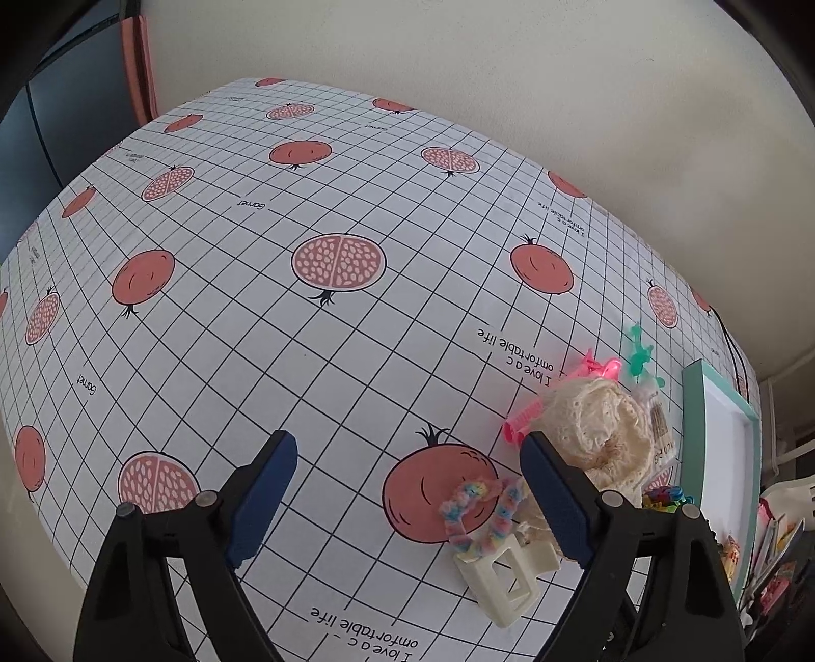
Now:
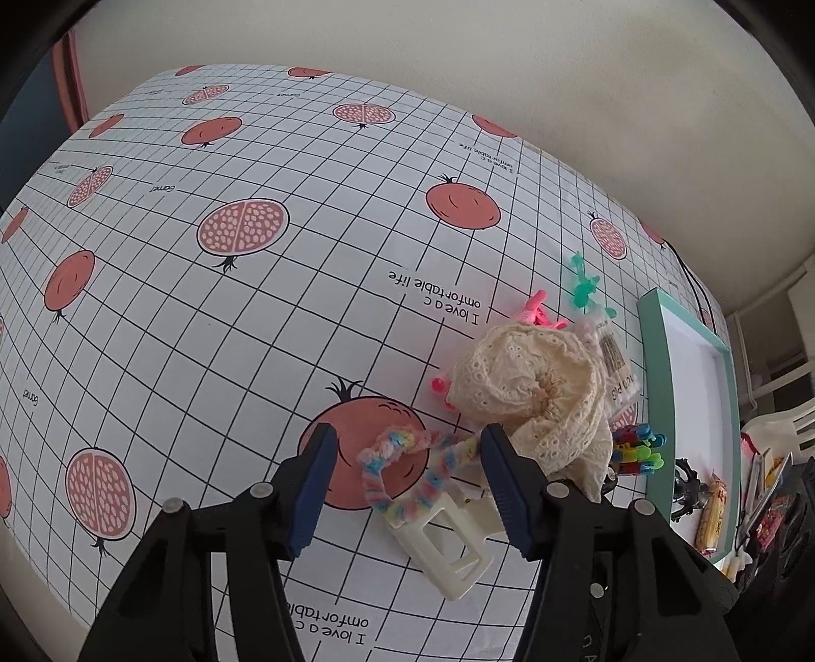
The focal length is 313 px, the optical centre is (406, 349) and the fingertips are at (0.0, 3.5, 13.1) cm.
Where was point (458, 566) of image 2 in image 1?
[511, 598]
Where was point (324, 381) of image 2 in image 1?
[414, 426]
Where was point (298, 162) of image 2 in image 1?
[391, 203]
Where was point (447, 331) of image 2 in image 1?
[524, 391]
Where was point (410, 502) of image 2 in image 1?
[485, 538]
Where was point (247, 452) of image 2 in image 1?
[334, 483]
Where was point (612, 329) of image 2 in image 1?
[660, 399]
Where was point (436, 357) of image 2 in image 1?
[513, 413]
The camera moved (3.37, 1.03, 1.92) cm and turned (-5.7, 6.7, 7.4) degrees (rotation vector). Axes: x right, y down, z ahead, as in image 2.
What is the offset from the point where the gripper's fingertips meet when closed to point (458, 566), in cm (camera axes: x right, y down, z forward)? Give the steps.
In image 1: (511, 598)
Lens distortion: too large to triangulate
Estimated depth ≈ 12.8 cm
Right of the camera ≈ 2.6 cm
Down from the camera ≈ 10.8 cm
Offset = (right, down, depth) − fingertips = (2.6, 10.8, 12.8) − (0.0, 3.5, 13.1) = (2.6, 7.3, -0.3) cm
Would the fingertips close on that exact spot? no
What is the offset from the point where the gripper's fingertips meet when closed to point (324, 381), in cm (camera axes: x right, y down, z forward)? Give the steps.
In image 1: (414, 426)
Lens distortion: small
With the camera's turn undone = (414, 426) rotated by (5.7, -6.7, -7.4) degrees = (385, 395)
Parallax in x = 385 − 324 = 61 px
Pixels from centre = 385 − 406 = -21 px
Depth = (focal length × move right − pixels from centre × move ahead) ÷ parallax = (313 × 3.37 − (-21) × 1.92) ÷ 61 = (1054.81 − (-40.32)) ÷ 61 = 1095.13 ÷ 61 = 18.0 cm
Right of the camera = (x − centre x) × depth ÷ focal length = (324 − 406) × 18.0 ÷ 313 = -4.7 cm
Down from the camera = (y − centre y) × depth ÷ focal length = (381 − 349) × 18.0 ÷ 313 = 1.8 cm
Offset = (right, down, depth) − fingertips = (-4.7, 1.8, 18.0) − (0.0, 3.5, 13.1) = (-4.7, -1.7, 4.9) cm
Would the fingertips close on that exact spot? no
